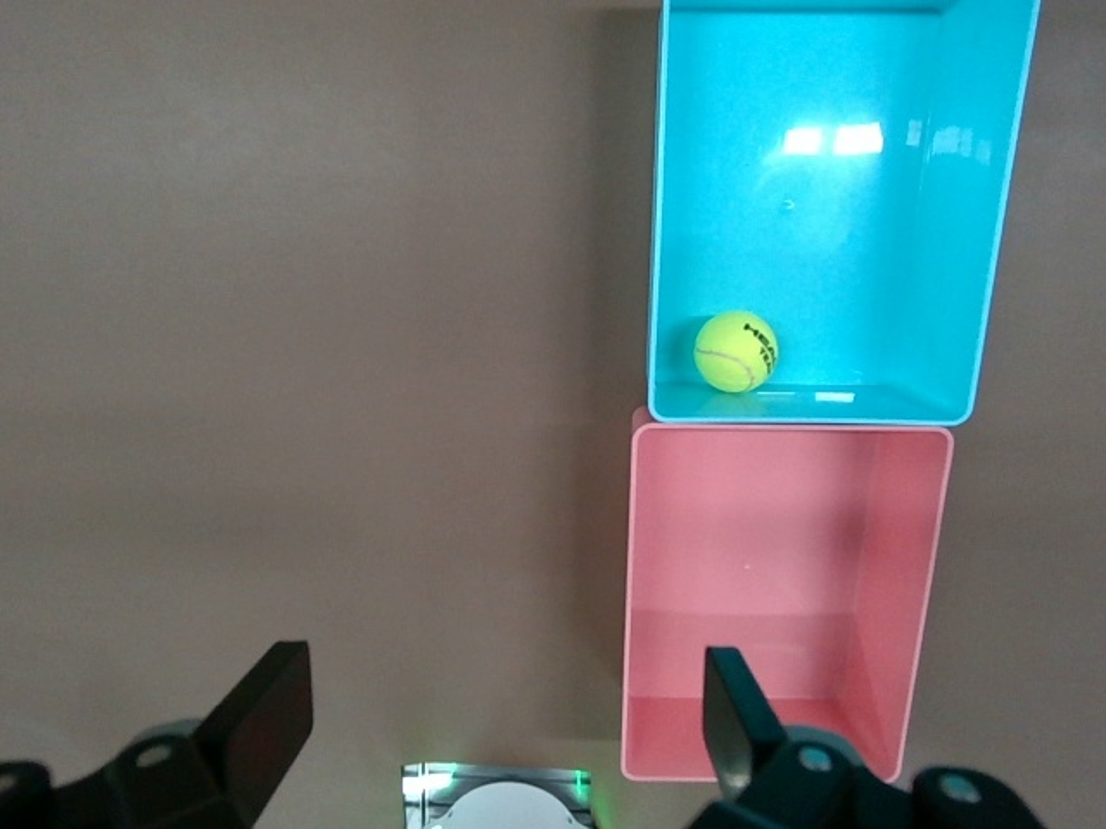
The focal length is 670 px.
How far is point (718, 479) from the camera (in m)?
0.613
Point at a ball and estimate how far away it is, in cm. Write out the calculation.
Position in the image: (735, 351)
Edge pixels: (693, 352), (778, 352)
Size in the image = 778 − 693 = 85 px
Actual size ≈ 6.8 cm
Depth = focal length × actual size / size in the image = 670 × 6.8 / 85 = 53.6 cm
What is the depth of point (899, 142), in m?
0.543
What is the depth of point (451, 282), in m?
0.569
